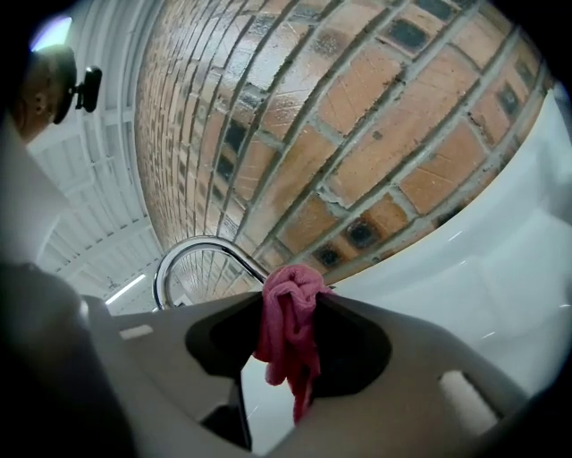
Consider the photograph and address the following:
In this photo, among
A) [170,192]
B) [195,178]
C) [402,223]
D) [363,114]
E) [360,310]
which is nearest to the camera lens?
[360,310]

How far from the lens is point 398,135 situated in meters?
0.096

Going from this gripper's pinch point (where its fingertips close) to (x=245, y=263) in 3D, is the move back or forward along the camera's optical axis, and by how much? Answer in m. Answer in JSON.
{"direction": "forward", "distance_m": 0.085}

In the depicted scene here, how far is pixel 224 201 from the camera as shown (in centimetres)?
27.6

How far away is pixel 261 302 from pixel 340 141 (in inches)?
6.68

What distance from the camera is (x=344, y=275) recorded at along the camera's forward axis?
0.666 ft

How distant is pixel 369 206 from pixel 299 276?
0.117 metres

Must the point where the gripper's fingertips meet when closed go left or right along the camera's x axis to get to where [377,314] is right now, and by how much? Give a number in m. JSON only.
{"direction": "right", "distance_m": 0.050}

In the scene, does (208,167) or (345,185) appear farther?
(208,167)

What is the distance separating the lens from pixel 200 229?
1.368 feet

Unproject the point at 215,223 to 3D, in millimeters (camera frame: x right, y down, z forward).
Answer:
(-194, -6, 338)

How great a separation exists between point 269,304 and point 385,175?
0.163 meters

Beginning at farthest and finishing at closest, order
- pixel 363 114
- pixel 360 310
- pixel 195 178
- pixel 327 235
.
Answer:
pixel 195 178, pixel 327 235, pixel 363 114, pixel 360 310

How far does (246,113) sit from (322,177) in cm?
14.7

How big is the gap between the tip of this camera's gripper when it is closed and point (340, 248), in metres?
0.117

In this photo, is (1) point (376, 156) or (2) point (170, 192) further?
(2) point (170, 192)

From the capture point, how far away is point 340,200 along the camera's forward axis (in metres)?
0.159

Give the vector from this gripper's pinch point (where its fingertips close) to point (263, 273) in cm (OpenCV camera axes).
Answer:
(-3.0, 1.8, 8.8)

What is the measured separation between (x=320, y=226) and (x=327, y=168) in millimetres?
80

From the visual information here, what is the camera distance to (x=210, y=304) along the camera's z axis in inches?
2.42

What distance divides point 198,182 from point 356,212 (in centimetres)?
35.6

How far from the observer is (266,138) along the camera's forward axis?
0.545 ft

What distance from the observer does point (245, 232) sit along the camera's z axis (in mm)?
284

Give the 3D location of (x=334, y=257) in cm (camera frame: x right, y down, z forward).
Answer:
(7.2, 4.9, 19.9)

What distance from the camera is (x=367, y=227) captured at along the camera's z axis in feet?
0.509

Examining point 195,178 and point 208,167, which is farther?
point 195,178

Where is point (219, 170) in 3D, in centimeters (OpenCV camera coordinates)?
(-13.7, -11.0, 24.2)
